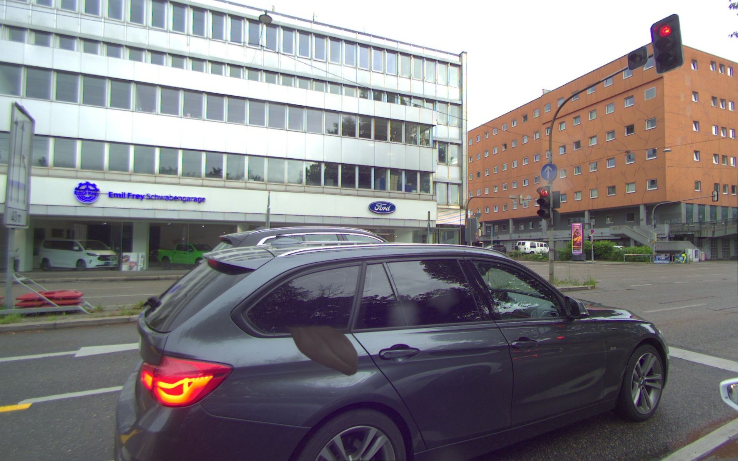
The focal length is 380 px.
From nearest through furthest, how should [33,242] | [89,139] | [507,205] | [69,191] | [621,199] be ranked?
[69,191] < [89,139] < [33,242] < [621,199] < [507,205]

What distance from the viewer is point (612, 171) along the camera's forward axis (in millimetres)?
55193

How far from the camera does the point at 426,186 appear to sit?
2917 cm

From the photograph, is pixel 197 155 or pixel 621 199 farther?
pixel 621 199

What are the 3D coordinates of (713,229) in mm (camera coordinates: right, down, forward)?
(42743, -444, 47303)

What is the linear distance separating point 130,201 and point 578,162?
61587 mm

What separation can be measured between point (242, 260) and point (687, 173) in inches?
2595

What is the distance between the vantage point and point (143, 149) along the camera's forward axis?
2338 cm

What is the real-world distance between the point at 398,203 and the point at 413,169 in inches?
133

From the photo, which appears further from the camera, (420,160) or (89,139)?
(420,160)

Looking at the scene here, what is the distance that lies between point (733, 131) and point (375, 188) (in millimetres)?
60788

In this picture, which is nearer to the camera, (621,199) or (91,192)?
(91,192)

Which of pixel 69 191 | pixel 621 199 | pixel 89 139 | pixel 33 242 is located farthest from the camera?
pixel 621 199

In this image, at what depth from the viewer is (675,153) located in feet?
165

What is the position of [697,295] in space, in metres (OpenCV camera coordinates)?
(9.28, 1.70, 10.80)

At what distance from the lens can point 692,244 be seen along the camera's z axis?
46313mm

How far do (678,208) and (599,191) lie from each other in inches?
388

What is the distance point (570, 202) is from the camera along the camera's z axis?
61.7 metres

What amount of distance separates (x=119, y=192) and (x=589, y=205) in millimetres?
60742

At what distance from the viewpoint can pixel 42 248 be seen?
2398 cm

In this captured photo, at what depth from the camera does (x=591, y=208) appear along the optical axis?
61.6 meters

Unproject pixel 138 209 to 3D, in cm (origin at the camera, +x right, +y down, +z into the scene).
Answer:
(-1332, -130, 2165)

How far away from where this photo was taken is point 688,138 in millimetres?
51390
